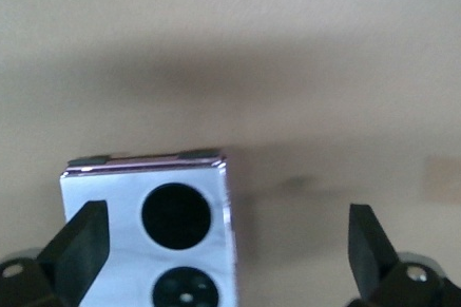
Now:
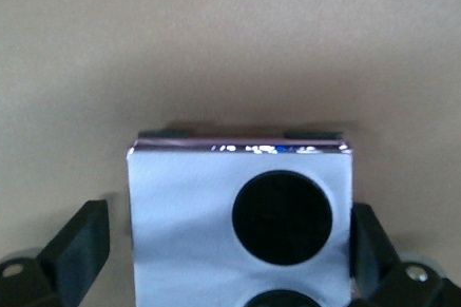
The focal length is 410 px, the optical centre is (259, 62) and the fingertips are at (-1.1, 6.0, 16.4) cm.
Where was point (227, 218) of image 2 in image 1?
[137, 220]
